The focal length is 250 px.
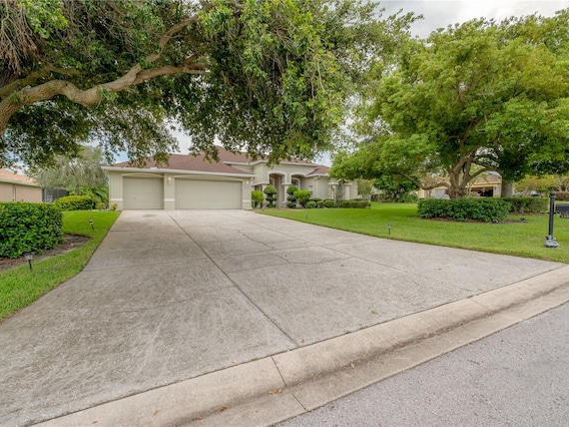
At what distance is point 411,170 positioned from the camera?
1270 centimetres

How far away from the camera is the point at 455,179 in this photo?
1250 centimetres

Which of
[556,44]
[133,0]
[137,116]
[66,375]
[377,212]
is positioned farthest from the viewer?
[377,212]

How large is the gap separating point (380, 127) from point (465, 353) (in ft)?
52.4

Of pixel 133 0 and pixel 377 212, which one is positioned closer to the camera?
pixel 133 0

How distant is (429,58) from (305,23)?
26.9 ft

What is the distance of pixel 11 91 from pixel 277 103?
19.6ft

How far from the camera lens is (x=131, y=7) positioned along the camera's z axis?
375 centimetres

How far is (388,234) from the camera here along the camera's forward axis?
26.8 feet

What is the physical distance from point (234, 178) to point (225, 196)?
1.54 metres

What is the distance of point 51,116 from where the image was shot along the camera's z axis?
7.35 metres

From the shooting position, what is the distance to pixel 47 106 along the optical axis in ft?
23.4

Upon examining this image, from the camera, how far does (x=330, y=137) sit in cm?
520

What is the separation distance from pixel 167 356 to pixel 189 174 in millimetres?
16589

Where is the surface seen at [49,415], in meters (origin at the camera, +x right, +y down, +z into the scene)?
(-1.52, 1.30, 1.54)

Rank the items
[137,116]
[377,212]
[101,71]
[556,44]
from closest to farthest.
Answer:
[101,71] → [137,116] → [556,44] → [377,212]

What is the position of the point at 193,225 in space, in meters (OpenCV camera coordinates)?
(-3.85, 0.49, 10.39)

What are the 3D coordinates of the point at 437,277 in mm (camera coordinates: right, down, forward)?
(2534, 1065, 4368)

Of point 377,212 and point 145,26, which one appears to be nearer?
point 145,26

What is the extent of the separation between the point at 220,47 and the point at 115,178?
1441 centimetres

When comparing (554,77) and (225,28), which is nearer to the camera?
(225,28)

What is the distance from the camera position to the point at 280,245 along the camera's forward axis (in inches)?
269

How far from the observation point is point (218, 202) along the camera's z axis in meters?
18.8
